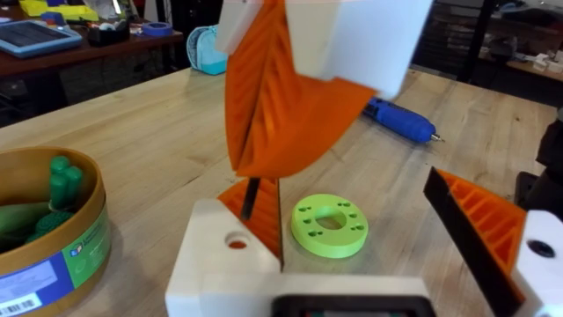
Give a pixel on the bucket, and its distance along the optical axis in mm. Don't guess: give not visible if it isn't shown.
(53, 263), 233 mm
